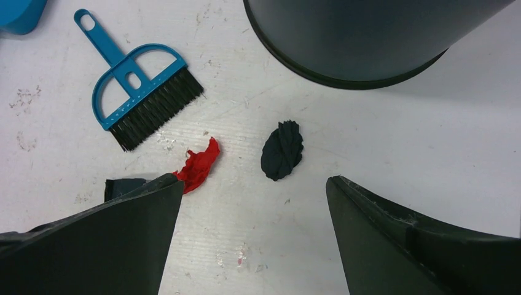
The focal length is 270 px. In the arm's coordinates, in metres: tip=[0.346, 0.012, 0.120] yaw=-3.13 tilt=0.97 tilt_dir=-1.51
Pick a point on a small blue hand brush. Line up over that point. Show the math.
Small blue hand brush: at (167, 92)
Where the gripper would land: (262, 176)
Gap right in the picture ≈ -0.098 m
Gap up in the picture ≈ 0.086 m
Picture right, in the arm's axes = (cos(yaw), sin(yaw)) = (cos(-3.13), sin(-3.13)) = (-1.000, -0.012)
Picture up, in the arm's axes = (-sin(yaw), cos(yaw)) = (0.012, -1.000)
Move = gap right · picture right + gap up · picture up = -0.098 · (-1.000, -0.012) + 0.086 · (0.012, -1.000) = (0.099, -0.085) m
New position = tip + move = (0.346, 0.012) + (0.099, -0.085) = (0.445, -0.073) m
Length of the move = √(0.099² + (-0.085)²) = 0.130 m
Lined up to begin with (within 0.02 m)? 0.130 ≥ 0.02, so no
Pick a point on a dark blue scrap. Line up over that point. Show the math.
Dark blue scrap: at (281, 158)
Where the gripper would land: (262, 176)
Gap right in the picture ≈ 0.018 m
Gap up in the picture ≈ 0.018 m
Picture right, in the arm's axes = (cos(yaw), sin(yaw)) = (cos(-3.13), sin(-3.13)) = (-1.000, -0.012)
Picture up, in the arm's axes = (-sin(yaw), cos(yaw)) = (0.012, -1.000)
Move = gap right · picture right + gap up · picture up = 0.018 · (-1.000, -0.012) + 0.018 · (0.012, -1.000) = (-0.018, -0.018) m
New position = tip + move = (0.346, 0.012) + (-0.018, -0.018) = (0.328, -0.006) m
Length of the move = √((-0.018)² + (-0.018)²) = 0.025 m
Lined up to begin with (within 0.02 m)? 0.025 ≥ 0.02, so no
